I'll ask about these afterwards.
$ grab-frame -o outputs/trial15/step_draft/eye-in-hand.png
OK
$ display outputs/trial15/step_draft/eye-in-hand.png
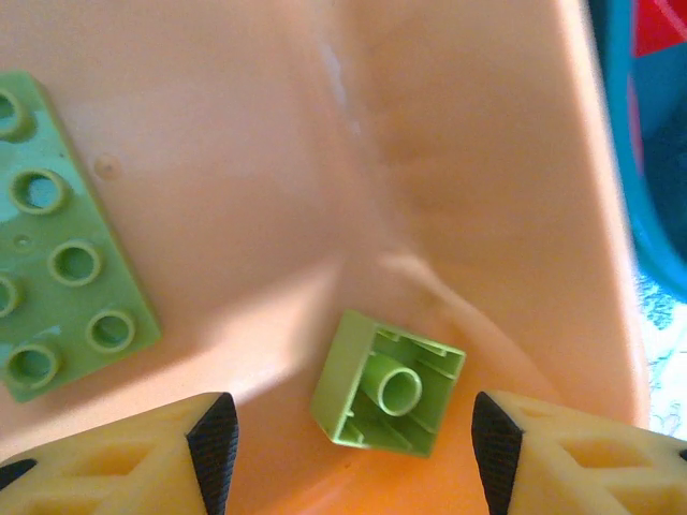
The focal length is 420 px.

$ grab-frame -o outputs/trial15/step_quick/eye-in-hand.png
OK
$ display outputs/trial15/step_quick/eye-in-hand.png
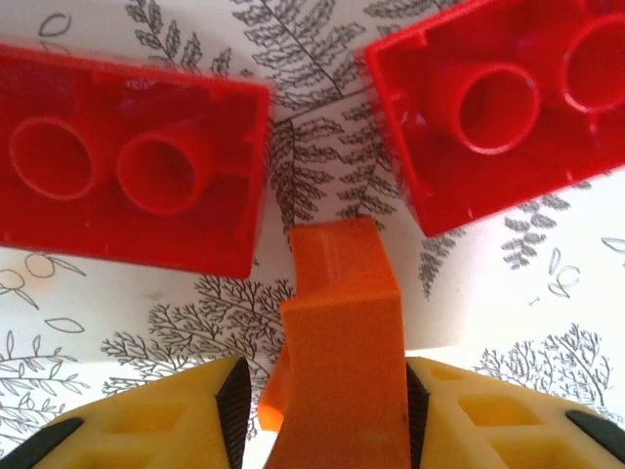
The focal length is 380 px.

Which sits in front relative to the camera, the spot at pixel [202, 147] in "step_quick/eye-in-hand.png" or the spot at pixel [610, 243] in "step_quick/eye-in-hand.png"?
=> spot at pixel [202, 147] in "step_quick/eye-in-hand.png"
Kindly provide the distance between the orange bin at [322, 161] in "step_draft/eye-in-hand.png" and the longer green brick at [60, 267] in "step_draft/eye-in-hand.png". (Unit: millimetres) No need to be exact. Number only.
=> 67
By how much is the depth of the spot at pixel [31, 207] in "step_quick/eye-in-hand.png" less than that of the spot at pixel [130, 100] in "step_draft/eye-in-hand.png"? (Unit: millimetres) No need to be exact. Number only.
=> 36
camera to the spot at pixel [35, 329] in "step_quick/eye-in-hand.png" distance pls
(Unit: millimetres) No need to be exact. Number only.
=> 98
